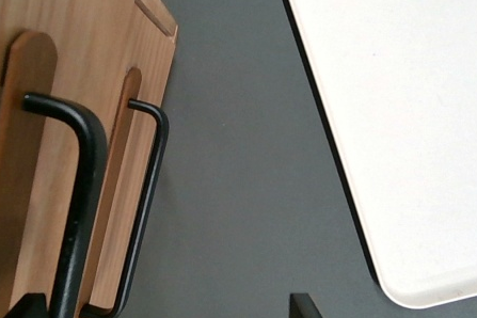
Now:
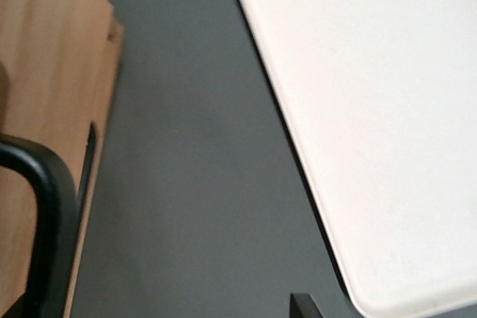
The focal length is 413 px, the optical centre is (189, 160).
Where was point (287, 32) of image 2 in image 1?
[332, 37]
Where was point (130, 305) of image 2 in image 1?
[174, 284]
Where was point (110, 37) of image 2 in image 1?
[167, 35]
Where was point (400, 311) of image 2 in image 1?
[425, 297]
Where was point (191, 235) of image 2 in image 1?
[234, 221]
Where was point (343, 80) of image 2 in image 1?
[382, 83]
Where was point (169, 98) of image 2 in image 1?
[218, 94]
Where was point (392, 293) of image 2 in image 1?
[418, 281]
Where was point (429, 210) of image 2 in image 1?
[457, 206]
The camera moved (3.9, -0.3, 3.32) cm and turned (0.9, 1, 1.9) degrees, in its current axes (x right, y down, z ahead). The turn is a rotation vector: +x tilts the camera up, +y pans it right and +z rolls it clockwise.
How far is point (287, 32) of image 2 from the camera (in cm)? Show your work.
In image 1: (332, 37)
Lens distortion: small
Without the rotation = (332, 37) rotated by (-0.9, -1, -1.9) degrees = (319, 40)
Disparity in x = 319 - 287 = 32 px
Pixels from centre = 319 - 189 = 130 px
Depth = (focal length * move right - pixels from centre * move ahead) / disparity = (413 * 3.9 - 130 * 3.32) / 32 = (1610.7 - 431.6) / 32 = 1179.1 / 32 = 36.8 cm
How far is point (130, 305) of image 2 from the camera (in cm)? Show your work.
In image 1: (174, 284)
Lens distortion: small
Without the rotation = (174, 284) rotated by (-0.9, -1, -1.9) degrees = (171, 292)
Disparity in x = 171 - 130 = 41 px
Pixels from centre = 171 - 189 = -18 px
Depth = (focal length * move right - pixels from centre * move ahead) / disparity = (413 * 3.9 - (-18) * 3.32) / 41 = (1610.7 - (-59.76)) / 41 = 1670.46 / 41 = 40.7 cm
